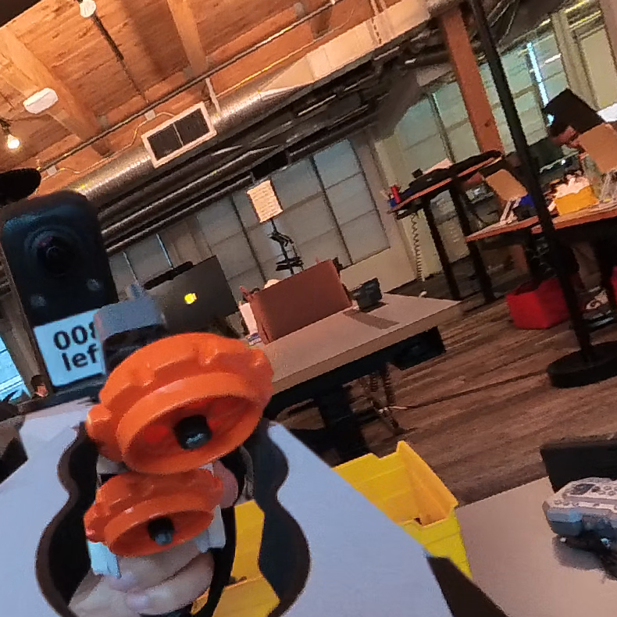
For this image, is the camera closer to the surface at (350, 422) or not, when compared with the surface at (459, 475)? (yes/no) yes
For the surface at (508, 399) and the surface at (401, 342), which is farther from the camera? the surface at (508, 399)
From the camera, how far is the surface at (137, 612)? Don't use digits. twenty-four centimetres
Can you tell how far the surface at (342, 319) is from the camera? Don't use digits. two hundred fifty-eight centimetres
